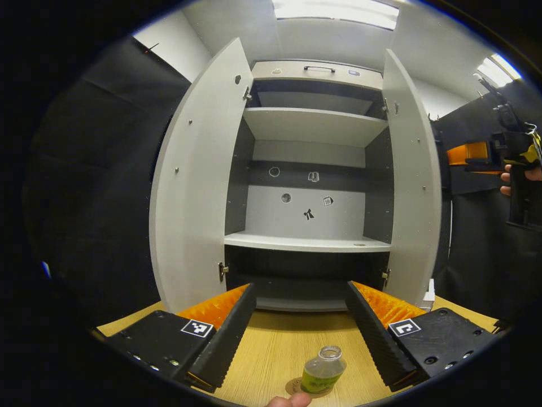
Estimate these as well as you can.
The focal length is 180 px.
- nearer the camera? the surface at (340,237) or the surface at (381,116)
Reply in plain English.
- Comparing the surface at (340,237) with the surface at (381,116), the nearer to the camera is the surface at (381,116).
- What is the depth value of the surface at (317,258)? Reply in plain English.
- The scene depth at the surface at (317,258) is 65.0 centimeters.
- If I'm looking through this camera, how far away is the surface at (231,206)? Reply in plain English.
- Measured from the camera, the surface at (231,206) is 52.5 centimeters away.
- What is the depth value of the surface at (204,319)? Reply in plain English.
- From the lens, the surface at (204,319) is about 8.7 centimeters away.
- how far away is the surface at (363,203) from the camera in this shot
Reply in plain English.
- The surface at (363,203) has a depth from the camera of 65.2 centimeters.
